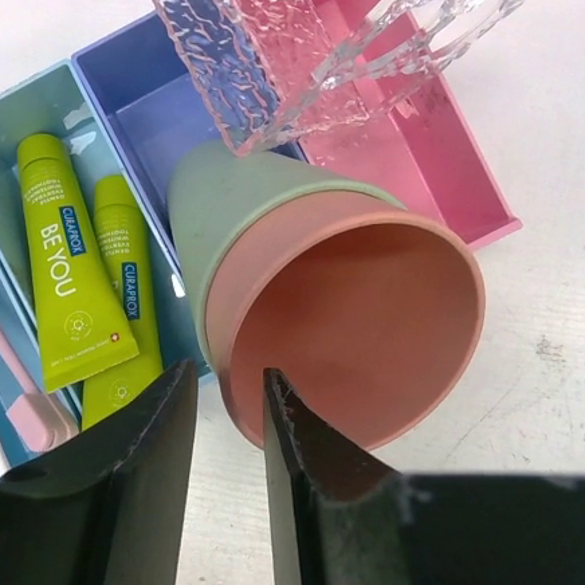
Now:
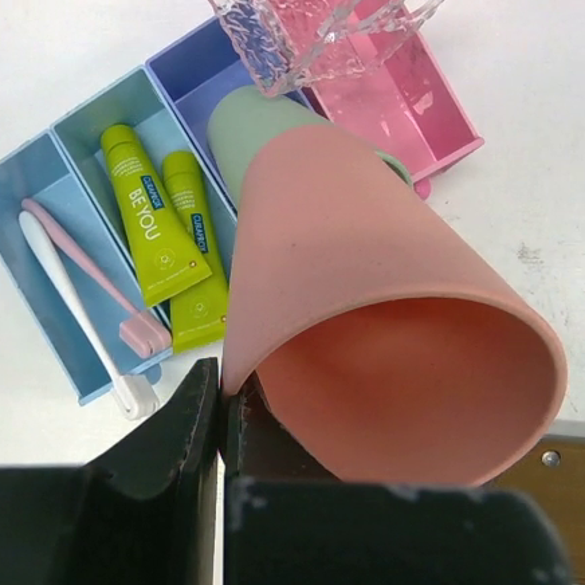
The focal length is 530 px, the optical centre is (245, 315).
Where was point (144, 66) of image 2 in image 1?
[69, 62]
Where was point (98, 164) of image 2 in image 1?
[14, 182]
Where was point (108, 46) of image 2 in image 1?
[46, 31]
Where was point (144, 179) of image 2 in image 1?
[63, 210]
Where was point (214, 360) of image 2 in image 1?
moved
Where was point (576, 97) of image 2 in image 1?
out of view
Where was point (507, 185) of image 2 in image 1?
[530, 262]
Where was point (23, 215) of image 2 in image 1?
out of view
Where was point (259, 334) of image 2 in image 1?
moved
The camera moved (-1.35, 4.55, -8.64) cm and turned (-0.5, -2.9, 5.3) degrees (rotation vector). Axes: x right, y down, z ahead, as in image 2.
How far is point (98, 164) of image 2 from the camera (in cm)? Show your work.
In image 1: (14, 182)
Lens distortion: small
Without the rotation = (14, 182) rotated by (0.5, 2.9, -5.3) degrees = (34, 200)
Parallax in x = 34 − 98 = -64 px
Pixels from centre = 34 − 245 = -211 px
Depth = (focal length × move right − pixels from centre × move ahead) ÷ parallax = (530 × (-1.35) − (-211) × (-8.64)) ÷ (-64) = (-715.5 − 1823.04) ÷ (-64) = -2538.54 ÷ (-64) = 39.7 cm
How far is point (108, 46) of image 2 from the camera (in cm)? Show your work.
In image 1: (46, 31)
Lens distortion: small
Without the rotation = (46, 31) rotated by (0.5, 2.9, -5.3) degrees = (50, 49)
Parallax in x = 50 − 108 = -58 px
Pixels from centre = 50 − 245 = -195 px
Depth = (focal length × move right − pixels from centre × move ahead) ÷ parallax = (530 × (-1.35) − (-195) × (-8.64)) ÷ (-58) = (-715.5 − 1684.8) ÷ (-58) = -2400.3 ÷ (-58) = 41.4 cm
